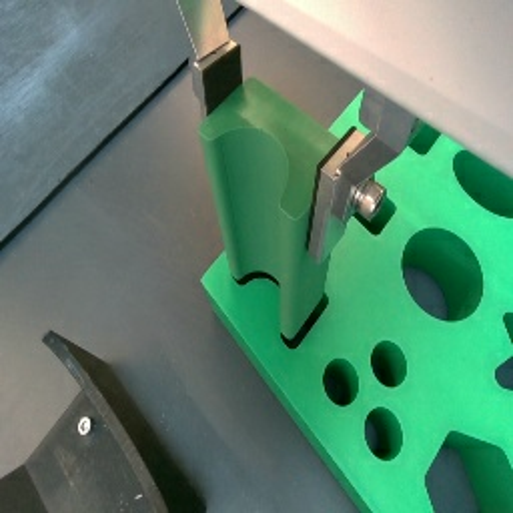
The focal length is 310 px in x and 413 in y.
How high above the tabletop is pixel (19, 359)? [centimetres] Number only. 0.0
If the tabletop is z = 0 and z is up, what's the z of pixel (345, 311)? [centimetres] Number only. 4.9
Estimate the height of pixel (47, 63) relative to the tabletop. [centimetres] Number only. 5.3
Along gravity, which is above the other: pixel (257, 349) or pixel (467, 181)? pixel (257, 349)
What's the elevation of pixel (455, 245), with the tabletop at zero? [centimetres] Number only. 4.3
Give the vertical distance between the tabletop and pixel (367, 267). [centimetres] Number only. 4.9
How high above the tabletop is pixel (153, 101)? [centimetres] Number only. 0.0
